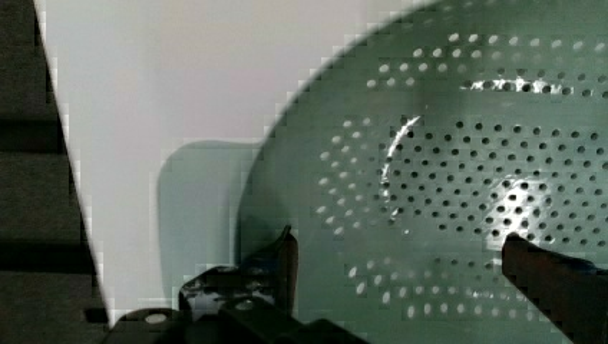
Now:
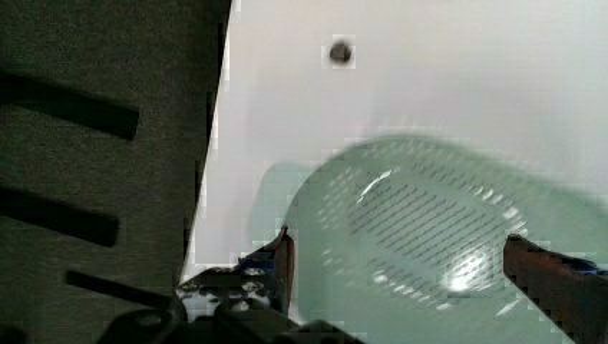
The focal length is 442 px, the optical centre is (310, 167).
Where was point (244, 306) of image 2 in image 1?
on the gripper
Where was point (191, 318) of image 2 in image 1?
on the gripper
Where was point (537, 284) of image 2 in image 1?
on the gripper
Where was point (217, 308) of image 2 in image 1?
on the gripper
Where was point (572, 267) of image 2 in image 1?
on the gripper
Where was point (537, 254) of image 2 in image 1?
on the gripper
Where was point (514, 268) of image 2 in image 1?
on the gripper
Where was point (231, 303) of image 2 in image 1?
on the gripper
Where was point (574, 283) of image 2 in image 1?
on the gripper
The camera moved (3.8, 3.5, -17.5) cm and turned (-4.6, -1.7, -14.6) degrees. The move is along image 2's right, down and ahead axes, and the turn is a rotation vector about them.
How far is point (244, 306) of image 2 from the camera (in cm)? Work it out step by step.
In image 1: it moves with the camera, so can't triangulate
Estimated depth ≈ 10.1 cm
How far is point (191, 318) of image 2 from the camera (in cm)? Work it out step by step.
In image 1: it moves with the camera, so can't triangulate
Estimated depth ≈ 10.6 cm
